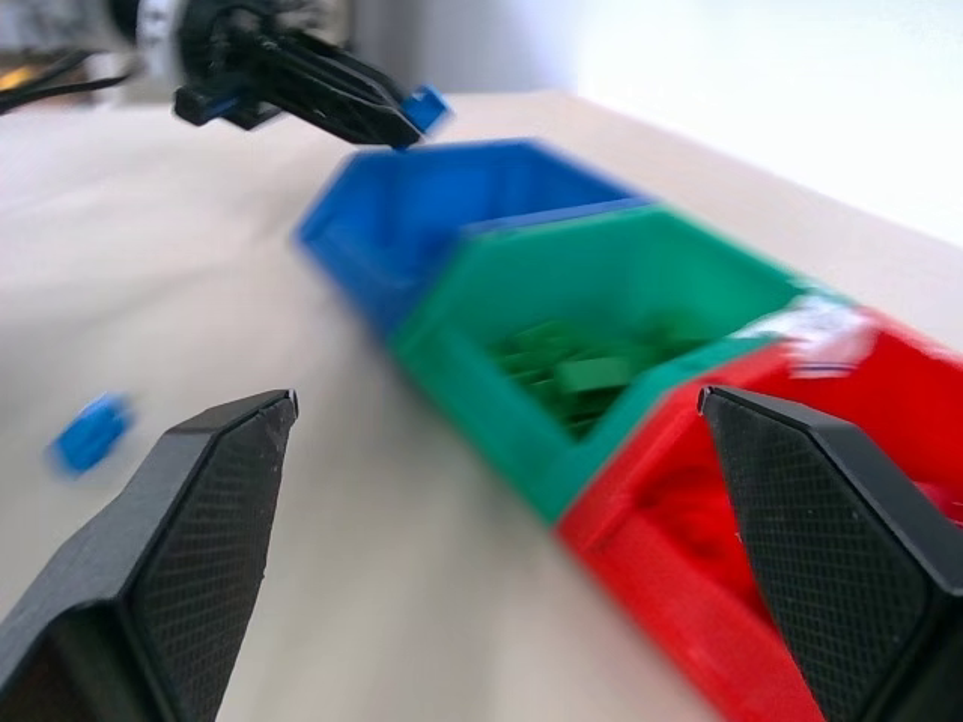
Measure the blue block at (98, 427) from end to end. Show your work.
Real span ~ 3.5 cm
Edge pixels: (64, 465), (125, 400)
Apparent span = sqrt((125 - 64)**2 + (465 - 400)**2) = 89 px
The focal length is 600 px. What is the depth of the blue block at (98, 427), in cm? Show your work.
Distance from the camera = focal length * real span / apparent span = 600 * 3.5 / 89 = 23.6 cm
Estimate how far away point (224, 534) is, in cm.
7.1
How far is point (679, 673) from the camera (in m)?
0.19
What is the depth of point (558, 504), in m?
0.21
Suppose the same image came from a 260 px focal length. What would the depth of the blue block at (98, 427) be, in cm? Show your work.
Distance from the camera = focal length * real span / apparent span = 260 * 3.5 / 89 = 10.2 cm
